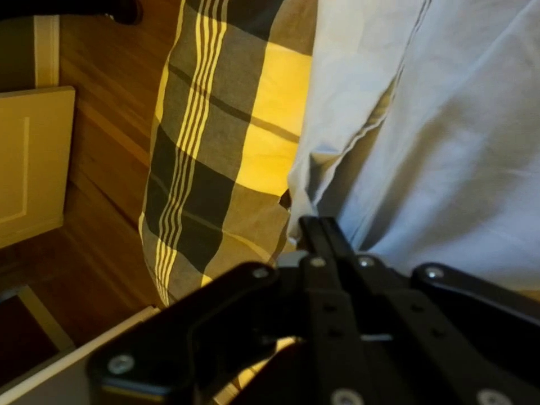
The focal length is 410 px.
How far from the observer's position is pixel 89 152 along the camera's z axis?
6.538 feet

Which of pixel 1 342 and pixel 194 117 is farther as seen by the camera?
pixel 1 342

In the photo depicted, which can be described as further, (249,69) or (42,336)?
(42,336)

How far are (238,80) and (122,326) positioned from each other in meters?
1.883

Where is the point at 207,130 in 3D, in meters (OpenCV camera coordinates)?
(-0.072, -0.083, 0.469)

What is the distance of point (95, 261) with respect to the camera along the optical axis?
2.365 metres

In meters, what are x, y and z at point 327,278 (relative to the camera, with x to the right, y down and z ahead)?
(0.016, 0.022, 0.121)

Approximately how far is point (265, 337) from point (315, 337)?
0.039m

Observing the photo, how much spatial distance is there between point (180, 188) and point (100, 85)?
4.693 feet

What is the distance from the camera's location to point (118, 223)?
6.726 ft

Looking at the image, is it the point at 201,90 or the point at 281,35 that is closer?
the point at 281,35

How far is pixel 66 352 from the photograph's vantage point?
307.3cm

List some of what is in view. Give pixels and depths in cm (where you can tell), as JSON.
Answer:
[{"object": "wooden floor", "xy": [103, 141], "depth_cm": 187.7}, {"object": "cloth", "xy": [473, 141]}]

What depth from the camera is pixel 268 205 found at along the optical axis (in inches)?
18.36

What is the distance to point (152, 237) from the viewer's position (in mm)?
604

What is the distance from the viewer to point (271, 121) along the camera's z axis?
0.417 metres

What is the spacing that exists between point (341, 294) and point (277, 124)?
32.6cm

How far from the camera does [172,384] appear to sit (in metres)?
0.086
